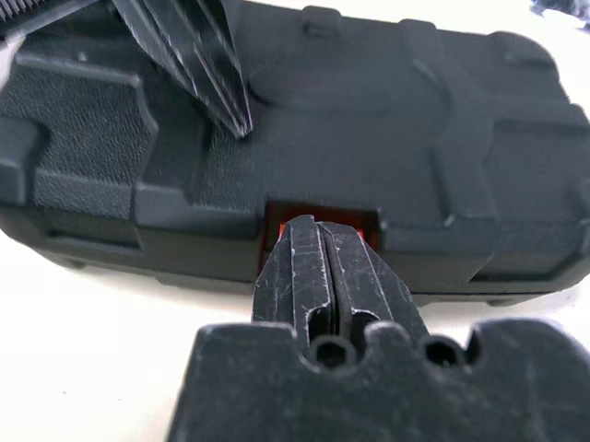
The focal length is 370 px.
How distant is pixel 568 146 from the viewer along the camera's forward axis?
14.5cm

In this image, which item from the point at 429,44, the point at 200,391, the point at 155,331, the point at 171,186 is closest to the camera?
the point at 200,391

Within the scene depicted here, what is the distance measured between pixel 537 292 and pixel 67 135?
0.588 feet

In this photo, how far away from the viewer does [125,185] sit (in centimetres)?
11.1

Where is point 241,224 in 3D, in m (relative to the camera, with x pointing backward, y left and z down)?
(-0.112, 0.015, 0.001)

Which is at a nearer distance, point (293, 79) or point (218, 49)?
point (218, 49)

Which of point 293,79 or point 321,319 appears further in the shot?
point 293,79

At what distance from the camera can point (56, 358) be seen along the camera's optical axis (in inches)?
5.11

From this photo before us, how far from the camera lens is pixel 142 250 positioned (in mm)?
122

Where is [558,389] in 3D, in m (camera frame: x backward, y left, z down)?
(-0.044, -0.032, 0.021)

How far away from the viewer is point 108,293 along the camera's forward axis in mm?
144

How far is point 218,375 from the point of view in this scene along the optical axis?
4.7 cm

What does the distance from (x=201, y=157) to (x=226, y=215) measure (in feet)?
0.07

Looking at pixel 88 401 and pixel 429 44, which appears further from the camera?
pixel 429 44

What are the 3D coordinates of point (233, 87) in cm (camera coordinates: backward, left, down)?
(-12.8, 2.0, -4.7)

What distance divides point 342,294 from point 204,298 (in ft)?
0.31

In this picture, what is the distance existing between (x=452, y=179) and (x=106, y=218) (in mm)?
114

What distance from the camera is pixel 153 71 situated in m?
0.13

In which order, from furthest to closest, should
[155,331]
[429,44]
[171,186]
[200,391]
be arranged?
[429,44] > [155,331] > [171,186] > [200,391]

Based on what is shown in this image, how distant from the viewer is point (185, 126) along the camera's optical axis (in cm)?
12.4

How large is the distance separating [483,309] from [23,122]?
187 millimetres

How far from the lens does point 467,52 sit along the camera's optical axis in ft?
0.57

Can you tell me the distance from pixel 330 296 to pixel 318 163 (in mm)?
69
